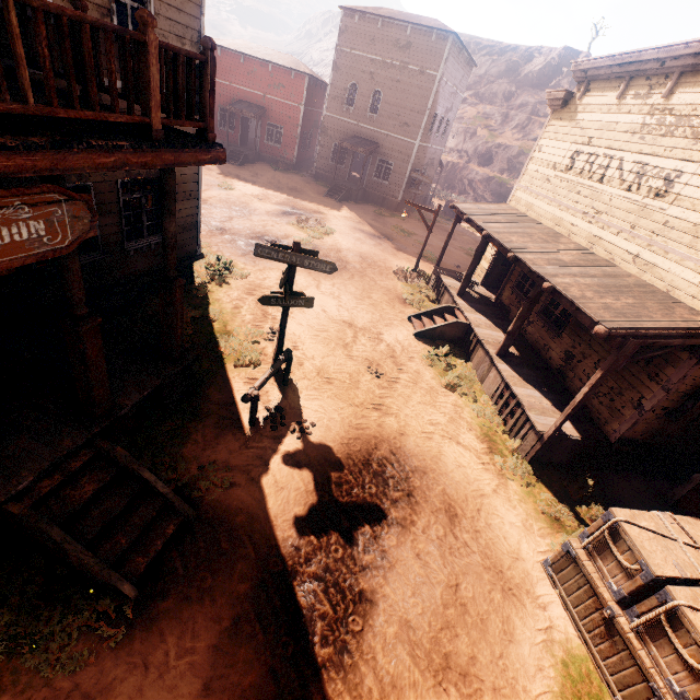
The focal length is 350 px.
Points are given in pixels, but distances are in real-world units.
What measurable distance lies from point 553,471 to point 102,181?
11.8m

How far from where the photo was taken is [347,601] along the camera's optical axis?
16.8ft

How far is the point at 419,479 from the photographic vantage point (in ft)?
23.8

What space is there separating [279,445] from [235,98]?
31.0m

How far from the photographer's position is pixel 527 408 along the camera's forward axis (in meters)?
8.52

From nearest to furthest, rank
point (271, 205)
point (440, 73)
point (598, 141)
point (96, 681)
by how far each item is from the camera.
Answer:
point (96, 681), point (598, 141), point (271, 205), point (440, 73)

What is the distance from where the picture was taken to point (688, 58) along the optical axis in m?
8.01

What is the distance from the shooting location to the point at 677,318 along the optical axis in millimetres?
6734

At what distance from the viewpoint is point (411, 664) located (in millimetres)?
4684

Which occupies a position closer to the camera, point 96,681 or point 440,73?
point 96,681

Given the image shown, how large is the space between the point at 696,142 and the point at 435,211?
9.14 metres

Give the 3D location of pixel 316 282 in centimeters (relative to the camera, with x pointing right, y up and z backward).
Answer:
(-131, 264, -1372)

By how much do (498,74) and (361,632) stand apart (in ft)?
235

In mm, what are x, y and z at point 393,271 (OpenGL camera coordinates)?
(1979, 3582, -16031)

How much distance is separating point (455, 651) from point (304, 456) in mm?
3783

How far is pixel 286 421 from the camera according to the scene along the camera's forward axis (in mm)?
7578

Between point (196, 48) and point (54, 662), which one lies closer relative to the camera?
point (54, 662)

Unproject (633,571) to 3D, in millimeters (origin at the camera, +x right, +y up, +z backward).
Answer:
(4067, -3174, -5016)

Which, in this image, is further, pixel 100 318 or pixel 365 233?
pixel 365 233

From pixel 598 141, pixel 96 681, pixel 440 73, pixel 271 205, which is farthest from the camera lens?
pixel 440 73

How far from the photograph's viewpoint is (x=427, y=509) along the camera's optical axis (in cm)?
671

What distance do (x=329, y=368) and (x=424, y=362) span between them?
3.23 m

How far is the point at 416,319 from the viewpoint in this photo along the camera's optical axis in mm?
12914
